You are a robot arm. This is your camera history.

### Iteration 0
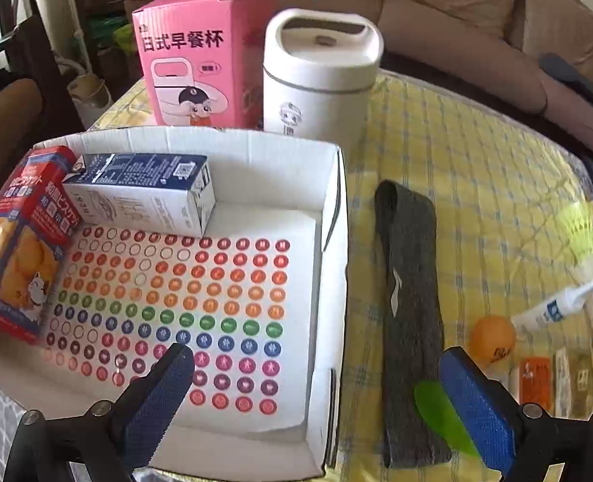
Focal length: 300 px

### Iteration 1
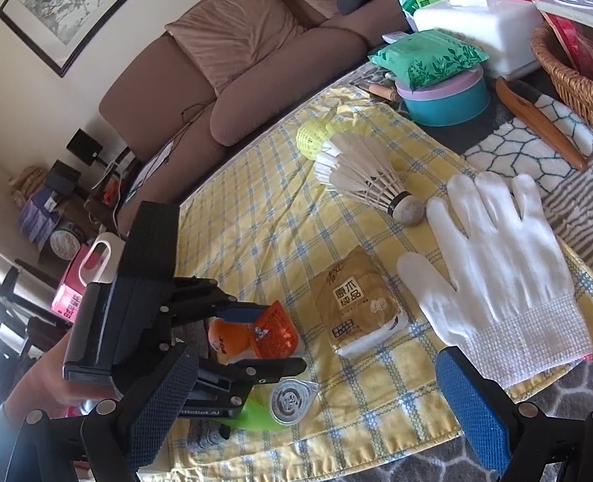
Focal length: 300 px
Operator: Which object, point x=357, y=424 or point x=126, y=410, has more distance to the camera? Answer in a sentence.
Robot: When point x=357, y=424 and point x=126, y=410 are compared by camera distance, the farther is point x=357, y=424.
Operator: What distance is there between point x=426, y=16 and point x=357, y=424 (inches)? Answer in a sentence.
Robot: Point x=426, y=16 and point x=357, y=424 sit about 18.6 inches from each other.
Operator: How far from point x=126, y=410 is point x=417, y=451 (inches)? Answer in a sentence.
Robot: The segment joining point x=417, y=451 and point x=126, y=410 has a length of 6.3 inches.
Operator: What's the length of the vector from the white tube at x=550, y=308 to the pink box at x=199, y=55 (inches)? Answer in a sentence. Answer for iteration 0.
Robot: A straight line from the white tube at x=550, y=308 to the pink box at x=199, y=55 would be 13.6 inches long.
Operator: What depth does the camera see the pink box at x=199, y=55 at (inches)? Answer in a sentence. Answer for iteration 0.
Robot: From the lens, the pink box at x=199, y=55 is about 7.9 inches away.
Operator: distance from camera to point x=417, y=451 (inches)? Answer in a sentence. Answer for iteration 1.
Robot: Looking through the camera, point x=417, y=451 is about 5.3 inches away.
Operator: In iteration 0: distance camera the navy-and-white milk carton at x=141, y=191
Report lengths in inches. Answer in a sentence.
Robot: The navy-and-white milk carton at x=141, y=191 has a depth from the camera of 7.4 inches.
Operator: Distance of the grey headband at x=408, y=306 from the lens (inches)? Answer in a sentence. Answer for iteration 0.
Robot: As far as I can tell, the grey headband at x=408, y=306 is 8.0 inches from the camera.
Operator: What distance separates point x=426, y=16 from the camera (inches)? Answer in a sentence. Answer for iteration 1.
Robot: As far as I can tell, point x=426, y=16 is 11.5 inches from the camera.
